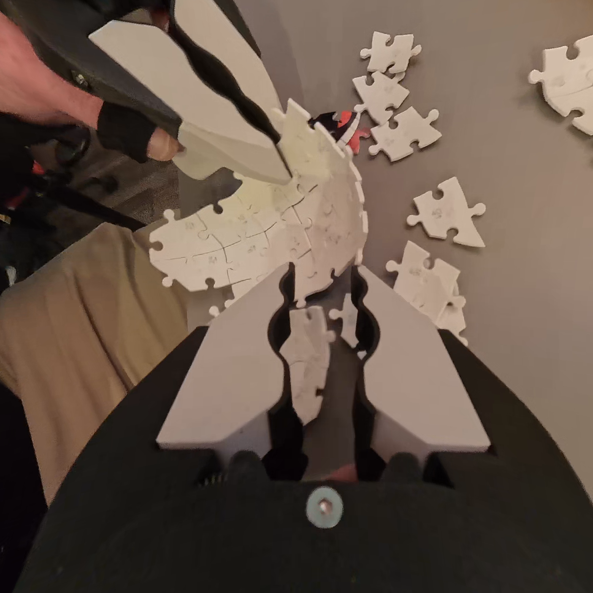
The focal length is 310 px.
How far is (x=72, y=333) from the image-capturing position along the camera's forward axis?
0.291m

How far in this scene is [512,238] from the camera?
0.443 ft

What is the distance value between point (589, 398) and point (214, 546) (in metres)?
0.145

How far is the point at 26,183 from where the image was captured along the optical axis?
0.523m

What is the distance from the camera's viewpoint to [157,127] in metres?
0.153

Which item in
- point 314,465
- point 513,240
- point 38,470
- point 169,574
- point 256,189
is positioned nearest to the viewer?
point 169,574

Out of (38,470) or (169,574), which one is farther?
(38,470)

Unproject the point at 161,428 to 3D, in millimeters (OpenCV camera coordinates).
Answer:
(-28, 28, 68)

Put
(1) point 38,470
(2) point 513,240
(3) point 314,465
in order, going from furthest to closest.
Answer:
(1) point 38,470, (3) point 314,465, (2) point 513,240

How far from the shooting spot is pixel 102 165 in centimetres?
161.9

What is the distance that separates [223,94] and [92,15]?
54mm

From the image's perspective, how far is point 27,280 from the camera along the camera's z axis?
338mm

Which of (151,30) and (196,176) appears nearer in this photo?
(151,30)

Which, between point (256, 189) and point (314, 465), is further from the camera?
point (256, 189)

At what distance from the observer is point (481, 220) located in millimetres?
143

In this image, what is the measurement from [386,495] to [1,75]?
8.91 inches

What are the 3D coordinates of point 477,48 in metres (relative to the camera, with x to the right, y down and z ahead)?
(0.101, -0.137, 0.160)

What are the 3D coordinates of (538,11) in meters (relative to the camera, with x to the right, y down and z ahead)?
(0.127, -0.148, 0.148)

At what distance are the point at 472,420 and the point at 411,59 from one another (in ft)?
0.676

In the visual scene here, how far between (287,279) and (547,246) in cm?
11.8

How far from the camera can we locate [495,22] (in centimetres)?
15.8

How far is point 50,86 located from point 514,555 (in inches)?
8.82

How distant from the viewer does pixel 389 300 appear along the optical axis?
104 millimetres
